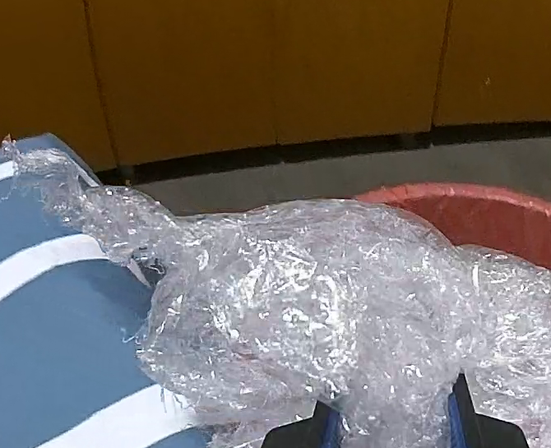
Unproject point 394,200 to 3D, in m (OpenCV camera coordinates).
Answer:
(0.074, -0.015, 0.312)

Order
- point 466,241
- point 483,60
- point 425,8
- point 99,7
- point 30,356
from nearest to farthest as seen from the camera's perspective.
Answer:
point 30,356, point 466,241, point 99,7, point 425,8, point 483,60

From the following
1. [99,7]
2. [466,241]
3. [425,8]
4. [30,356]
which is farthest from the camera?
[425,8]

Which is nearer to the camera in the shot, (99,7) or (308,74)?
(99,7)

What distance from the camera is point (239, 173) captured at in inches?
46.73

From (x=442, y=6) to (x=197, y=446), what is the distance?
1017 millimetres

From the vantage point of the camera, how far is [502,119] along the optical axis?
3.859 feet

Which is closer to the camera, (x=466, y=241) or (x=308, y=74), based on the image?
(x=466, y=241)

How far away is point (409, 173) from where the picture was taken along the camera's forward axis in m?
1.15

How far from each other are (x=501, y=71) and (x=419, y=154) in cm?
28.9

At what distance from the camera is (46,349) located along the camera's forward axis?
24.1 centimetres

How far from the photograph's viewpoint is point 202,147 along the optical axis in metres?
1.14

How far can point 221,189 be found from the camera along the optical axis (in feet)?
3.78

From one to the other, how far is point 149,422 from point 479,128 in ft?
4.18

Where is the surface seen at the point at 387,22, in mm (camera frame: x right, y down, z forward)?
(217, -425, 984)

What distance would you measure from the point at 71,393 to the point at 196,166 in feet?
3.37

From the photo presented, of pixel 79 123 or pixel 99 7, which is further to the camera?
pixel 79 123

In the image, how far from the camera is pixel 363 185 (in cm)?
112.3

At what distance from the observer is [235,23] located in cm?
95.5

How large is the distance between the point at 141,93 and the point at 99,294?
84.0 cm

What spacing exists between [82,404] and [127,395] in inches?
0.92

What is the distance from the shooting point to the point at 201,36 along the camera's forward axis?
96.2cm

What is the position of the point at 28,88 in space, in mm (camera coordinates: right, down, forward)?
(-541, -286, 966)
